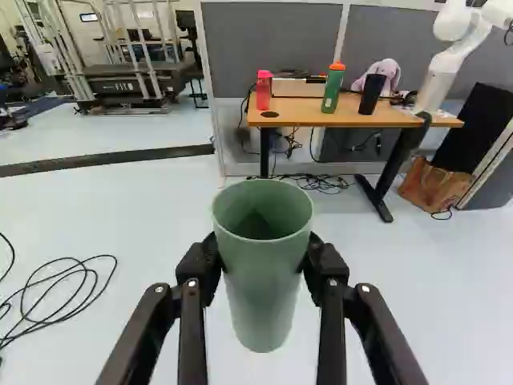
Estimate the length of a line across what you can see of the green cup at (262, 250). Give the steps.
Physical span: about 16.9 cm
Edges: (262, 179), (262, 351)
Span in pixels = 351 - 179 = 172 px
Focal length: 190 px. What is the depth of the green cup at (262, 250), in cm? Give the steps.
Depth = focal length * physical span / span in pixels = 190 * 16.9 / 172 = 18.7 cm
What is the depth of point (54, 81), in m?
2.77
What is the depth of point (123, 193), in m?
1.51
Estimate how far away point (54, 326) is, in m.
0.80
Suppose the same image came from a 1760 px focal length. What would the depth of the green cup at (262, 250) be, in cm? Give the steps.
Depth = focal length * physical span / span in pixels = 1760 * 16.9 / 172 = 172.9 cm
